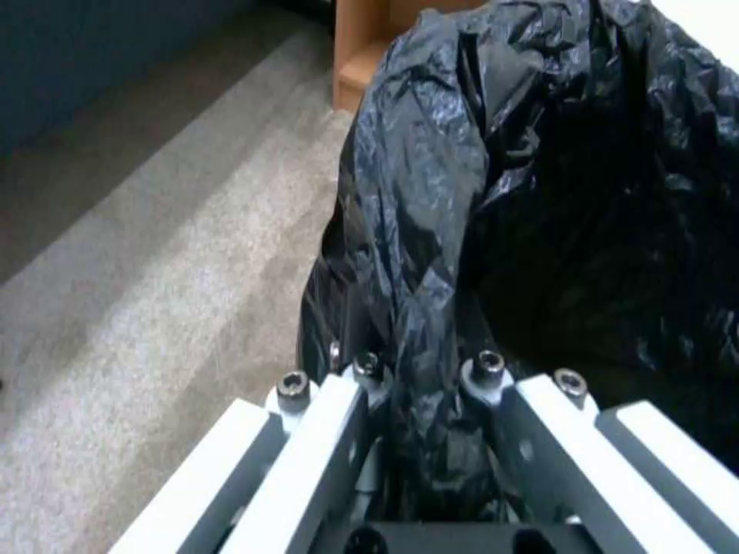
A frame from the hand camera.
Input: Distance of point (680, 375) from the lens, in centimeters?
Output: 20.6cm
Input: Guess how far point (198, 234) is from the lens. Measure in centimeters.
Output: 61.0cm
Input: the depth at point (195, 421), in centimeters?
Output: 45.2cm
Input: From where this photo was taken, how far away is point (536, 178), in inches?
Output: 6.4in
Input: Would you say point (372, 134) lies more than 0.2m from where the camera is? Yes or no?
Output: no
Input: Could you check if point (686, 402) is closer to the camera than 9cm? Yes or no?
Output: no
